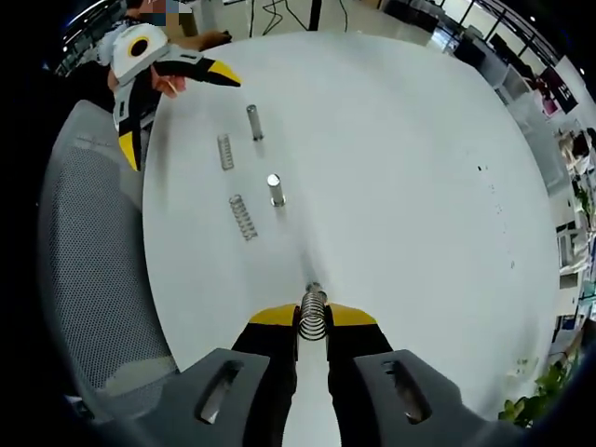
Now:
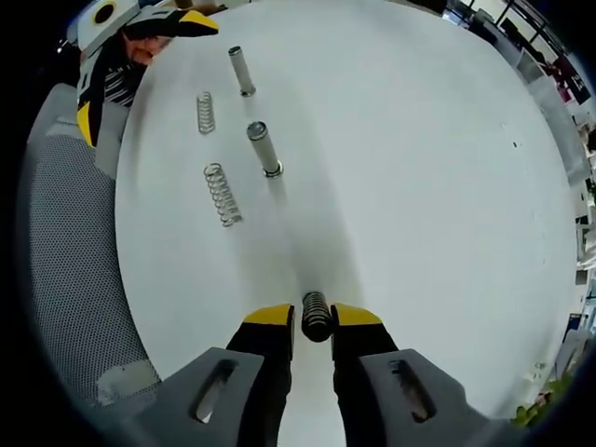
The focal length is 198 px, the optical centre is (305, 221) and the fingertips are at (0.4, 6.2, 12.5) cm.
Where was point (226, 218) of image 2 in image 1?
[245, 235]
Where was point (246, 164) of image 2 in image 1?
[259, 195]
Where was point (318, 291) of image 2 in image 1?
[316, 291]
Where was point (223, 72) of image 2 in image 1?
[236, 113]
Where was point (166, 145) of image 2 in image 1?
[192, 174]
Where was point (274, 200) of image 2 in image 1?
[280, 224]
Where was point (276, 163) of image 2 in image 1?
[282, 198]
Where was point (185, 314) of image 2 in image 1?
[207, 308]
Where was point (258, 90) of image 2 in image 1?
[266, 136]
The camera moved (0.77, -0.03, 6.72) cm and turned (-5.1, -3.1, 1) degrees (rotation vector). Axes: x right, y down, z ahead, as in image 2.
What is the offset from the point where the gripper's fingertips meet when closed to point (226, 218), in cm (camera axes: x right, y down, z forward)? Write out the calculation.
Same point in image 1: (245, 235)
Lens distortion: small
Corrected for the turn = (245, 235) rotated by (5.1, 3.1, -1) degrees = (257, 218)
Shift in x = 257 - 226 = 31 px
Pixels from centre = 257 - 305 = -48 px
Depth = (focal length * move right - pixels from centre * move ahead) / shift = (198 * 0.77 - (-48) * 6.72) / 31 = (152.46 - (-322.56)) / 31 = 475.02 / 31 = 15.3 cm
Right of the camera ≈ -6.5 cm
Down from the camera ≈ -0.2 cm
Offset = (right, down, depth) - fingertips = (-6.5, -0.2, 15.3) - (0.4, 6.2, 12.5) = (-6.9, -6.4, 2.8) cm
Between the fingers? no
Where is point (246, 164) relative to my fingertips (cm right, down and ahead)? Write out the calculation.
Same point in image 1: (259, 195)
Lens distortion: too large to triangulate
Depth by eye ≈ 15.2 cm
Right of the camera ≈ -4.8 cm
Down from the camera ≈ -4.6 cm
Offset = (right, down, depth) - fingertips = (-4.8, -4.6, 15.2) - (0.4, 6.2, 12.5) = (-5.2, -10.8, 2.7) cm
Between the fingers? no
